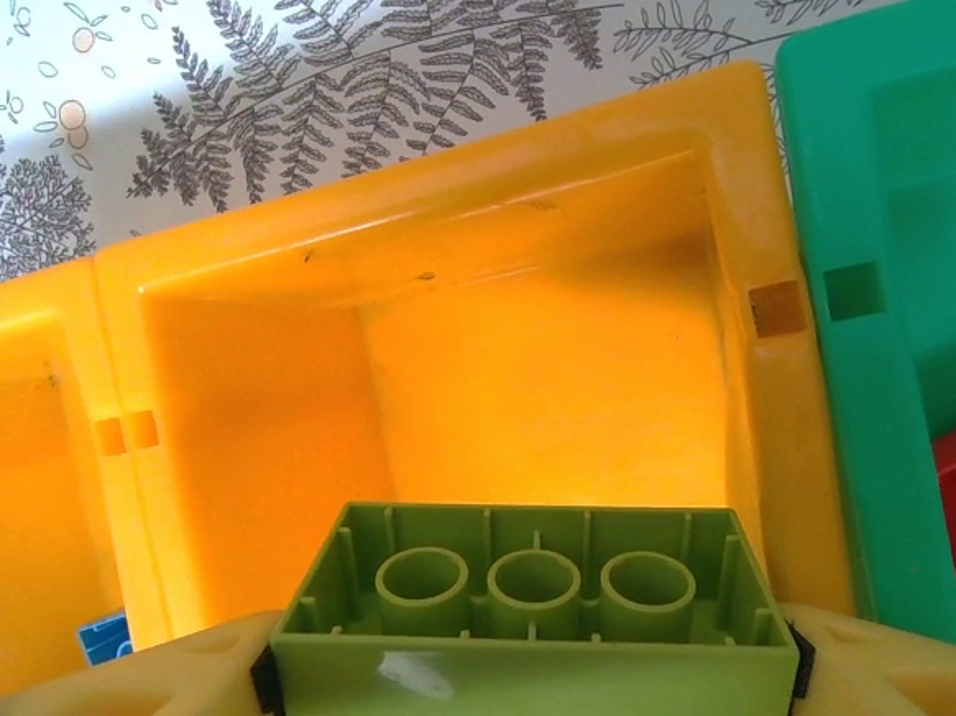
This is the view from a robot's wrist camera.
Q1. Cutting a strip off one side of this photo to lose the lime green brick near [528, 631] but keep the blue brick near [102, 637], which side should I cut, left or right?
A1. Right

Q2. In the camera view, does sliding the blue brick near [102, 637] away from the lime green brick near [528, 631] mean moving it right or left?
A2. Left

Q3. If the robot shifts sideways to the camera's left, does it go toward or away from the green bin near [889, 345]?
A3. Away from

